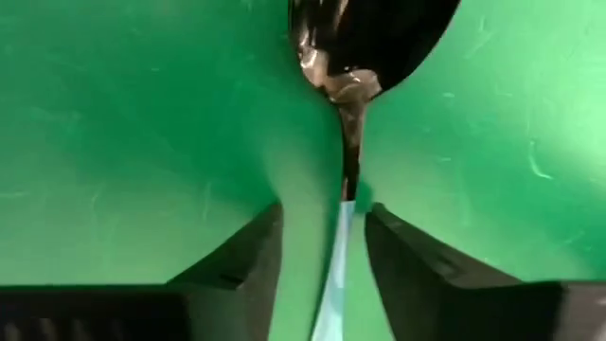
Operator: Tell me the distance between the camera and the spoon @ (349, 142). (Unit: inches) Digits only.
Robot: 3.6
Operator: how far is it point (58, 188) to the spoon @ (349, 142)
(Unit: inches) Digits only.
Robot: 3.7
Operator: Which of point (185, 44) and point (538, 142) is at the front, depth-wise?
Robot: point (185, 44)
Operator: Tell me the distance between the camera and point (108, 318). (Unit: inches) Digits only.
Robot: 1.3
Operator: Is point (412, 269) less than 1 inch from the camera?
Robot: No.
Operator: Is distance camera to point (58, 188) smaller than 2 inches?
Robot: No.
